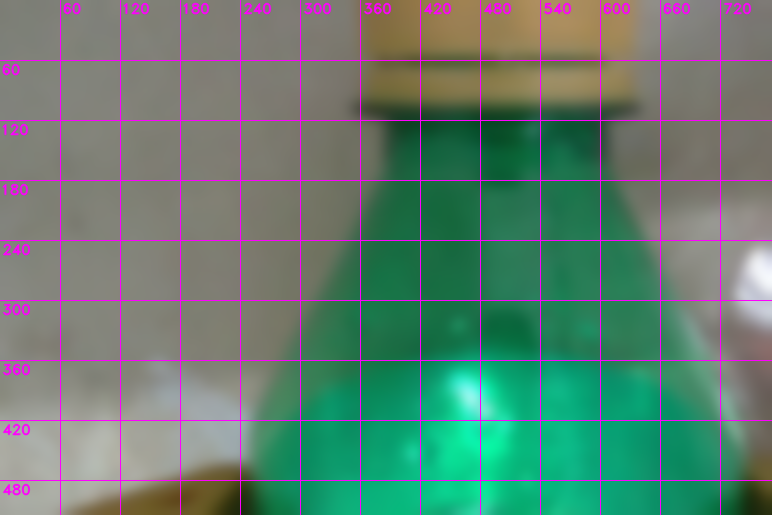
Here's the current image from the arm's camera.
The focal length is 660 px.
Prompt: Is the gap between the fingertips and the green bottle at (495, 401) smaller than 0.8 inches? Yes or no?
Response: No

